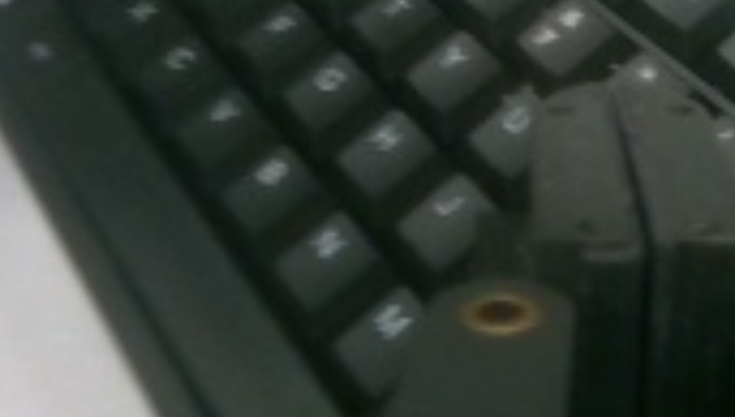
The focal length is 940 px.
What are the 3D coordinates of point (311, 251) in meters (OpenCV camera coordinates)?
(-0.008, 0.007, 0.160)

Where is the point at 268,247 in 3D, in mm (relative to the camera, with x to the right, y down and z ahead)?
(-16, 6, 167)

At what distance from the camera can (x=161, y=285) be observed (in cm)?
17.0

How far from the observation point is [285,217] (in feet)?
0.545

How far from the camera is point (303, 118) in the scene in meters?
0.174

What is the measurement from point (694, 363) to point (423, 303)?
0.278 ft

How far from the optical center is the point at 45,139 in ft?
0.644

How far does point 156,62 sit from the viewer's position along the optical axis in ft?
0.636

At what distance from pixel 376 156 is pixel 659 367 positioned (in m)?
0.096

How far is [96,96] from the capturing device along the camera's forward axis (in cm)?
19.7

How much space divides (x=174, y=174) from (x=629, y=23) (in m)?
0.089

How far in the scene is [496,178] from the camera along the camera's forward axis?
0.156m

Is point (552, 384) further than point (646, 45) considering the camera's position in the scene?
No

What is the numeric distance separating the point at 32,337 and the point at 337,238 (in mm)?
71

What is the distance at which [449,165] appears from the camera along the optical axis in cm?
16.1

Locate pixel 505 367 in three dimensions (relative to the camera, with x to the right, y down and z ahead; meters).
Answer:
(0.009, 0.010, 0.062)

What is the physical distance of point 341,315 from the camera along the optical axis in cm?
15.5

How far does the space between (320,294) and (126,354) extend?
38 millimetres

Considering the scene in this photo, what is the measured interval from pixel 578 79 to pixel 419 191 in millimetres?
34
